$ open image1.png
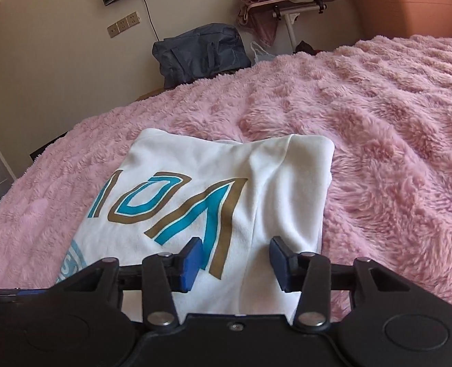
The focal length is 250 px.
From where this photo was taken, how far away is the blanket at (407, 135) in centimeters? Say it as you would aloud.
twenty-one centimetres
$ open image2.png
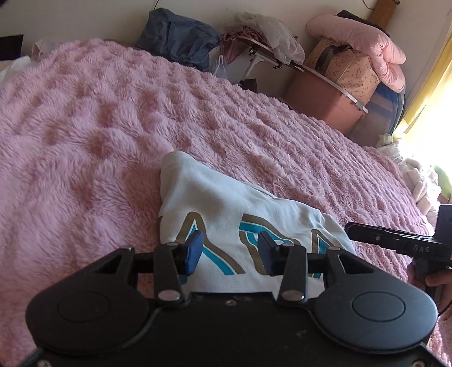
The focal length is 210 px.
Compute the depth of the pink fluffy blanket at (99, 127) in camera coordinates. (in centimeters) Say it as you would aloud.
twenty-four centimetres
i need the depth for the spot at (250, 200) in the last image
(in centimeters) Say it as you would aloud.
twenty-five centimetres
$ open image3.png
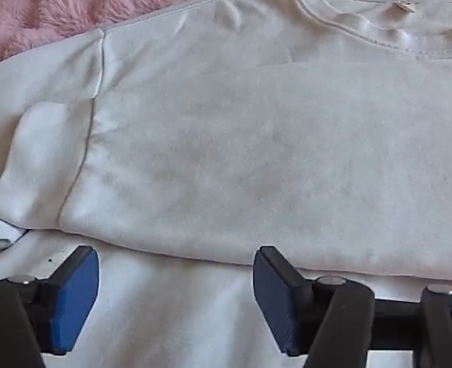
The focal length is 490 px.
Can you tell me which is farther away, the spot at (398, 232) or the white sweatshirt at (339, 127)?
the white sweatshirt at (339, 127)
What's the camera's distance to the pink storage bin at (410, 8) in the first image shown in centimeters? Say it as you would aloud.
sixty-three centimetres
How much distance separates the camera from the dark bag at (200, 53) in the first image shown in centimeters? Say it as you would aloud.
one hundred twenty-eight centimetres
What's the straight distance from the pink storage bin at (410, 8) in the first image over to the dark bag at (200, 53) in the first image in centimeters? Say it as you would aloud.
one hundred nine centimetres
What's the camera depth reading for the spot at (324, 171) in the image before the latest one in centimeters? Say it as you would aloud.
forty-nine centimetres
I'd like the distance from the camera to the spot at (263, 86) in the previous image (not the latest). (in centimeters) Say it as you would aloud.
one hundred fifty-seven centimetres
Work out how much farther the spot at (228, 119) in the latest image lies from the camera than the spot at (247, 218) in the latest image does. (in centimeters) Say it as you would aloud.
five centimetres
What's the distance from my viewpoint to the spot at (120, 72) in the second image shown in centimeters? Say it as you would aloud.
thirty-seven centimetres
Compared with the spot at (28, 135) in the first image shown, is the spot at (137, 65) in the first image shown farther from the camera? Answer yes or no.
no
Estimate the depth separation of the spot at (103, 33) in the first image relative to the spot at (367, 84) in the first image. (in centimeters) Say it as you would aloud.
one hundred eleven centimetres
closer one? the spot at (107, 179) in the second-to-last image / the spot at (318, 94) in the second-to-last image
the spot at (107, 179) in the second-to-last image
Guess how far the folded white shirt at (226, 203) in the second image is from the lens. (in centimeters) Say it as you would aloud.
twenty-two centimetres
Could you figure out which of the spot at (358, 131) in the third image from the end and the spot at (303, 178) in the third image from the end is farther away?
the spot at (358, 131) in the third image from the end
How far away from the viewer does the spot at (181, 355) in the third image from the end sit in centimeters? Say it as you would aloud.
five centimetres
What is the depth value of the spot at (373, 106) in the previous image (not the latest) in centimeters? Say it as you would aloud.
one hundred thirty-two centimetres
